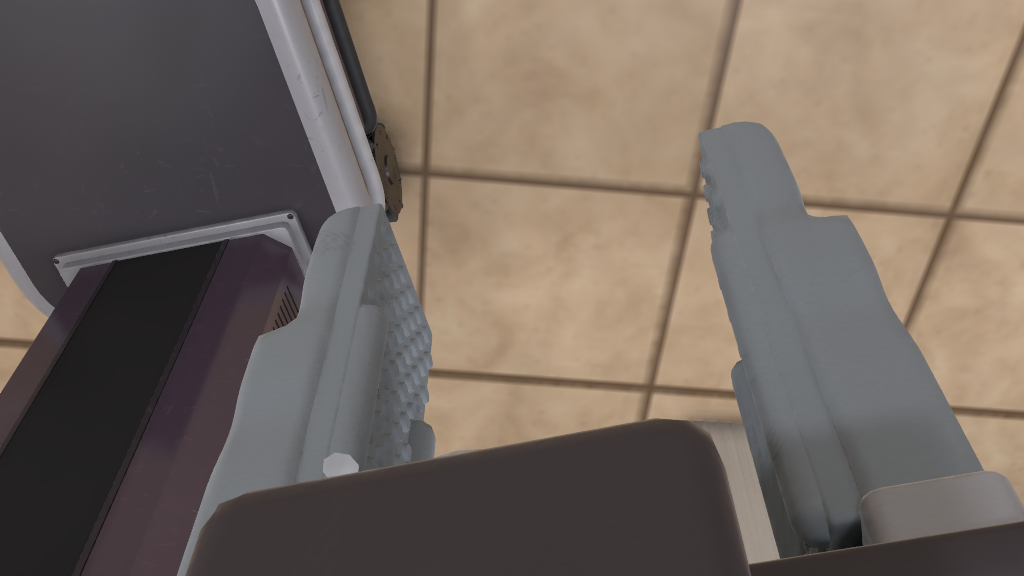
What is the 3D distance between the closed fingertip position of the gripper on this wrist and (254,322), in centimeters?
77.0

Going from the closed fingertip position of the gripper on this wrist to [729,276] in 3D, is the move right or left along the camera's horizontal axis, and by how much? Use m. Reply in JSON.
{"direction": "right", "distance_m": 0.019}

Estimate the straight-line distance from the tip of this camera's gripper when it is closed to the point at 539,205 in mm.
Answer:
1121

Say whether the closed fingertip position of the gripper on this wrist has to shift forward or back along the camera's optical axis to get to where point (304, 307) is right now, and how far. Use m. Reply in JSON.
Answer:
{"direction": "back", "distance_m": 0.023}

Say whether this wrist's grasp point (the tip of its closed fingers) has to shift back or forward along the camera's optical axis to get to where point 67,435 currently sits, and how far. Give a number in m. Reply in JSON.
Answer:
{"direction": "forward", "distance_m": 0.629}

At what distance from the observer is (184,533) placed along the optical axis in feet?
2.28

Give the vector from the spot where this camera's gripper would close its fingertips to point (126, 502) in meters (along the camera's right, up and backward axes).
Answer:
(-0.284, -0.162, -0.549)

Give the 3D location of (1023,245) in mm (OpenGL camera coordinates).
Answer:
(678, 56, -1303)

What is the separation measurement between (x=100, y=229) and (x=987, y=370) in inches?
47.45

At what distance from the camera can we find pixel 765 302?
0.364 ft

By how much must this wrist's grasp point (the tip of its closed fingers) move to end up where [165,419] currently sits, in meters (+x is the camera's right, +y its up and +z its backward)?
(-0.281, -0.112, -0.618)

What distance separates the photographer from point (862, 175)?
48.95 inches

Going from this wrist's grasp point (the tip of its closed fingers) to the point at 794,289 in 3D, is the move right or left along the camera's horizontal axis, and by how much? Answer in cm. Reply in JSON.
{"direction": "right", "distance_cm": 2.5}

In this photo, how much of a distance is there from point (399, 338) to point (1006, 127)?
1.24m

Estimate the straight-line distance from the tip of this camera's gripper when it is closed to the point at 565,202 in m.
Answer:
1.12

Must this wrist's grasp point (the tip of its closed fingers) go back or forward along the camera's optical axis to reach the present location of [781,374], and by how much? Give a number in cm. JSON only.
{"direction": "back", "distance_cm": 5.6}

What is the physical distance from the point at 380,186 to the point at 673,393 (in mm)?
610

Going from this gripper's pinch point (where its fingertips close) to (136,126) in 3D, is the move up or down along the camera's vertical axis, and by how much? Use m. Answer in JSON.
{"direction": "up", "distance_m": 0.147}

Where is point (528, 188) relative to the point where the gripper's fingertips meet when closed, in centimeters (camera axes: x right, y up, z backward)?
(1.4, 12.0, -110.1)

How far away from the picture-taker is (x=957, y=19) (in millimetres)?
1124
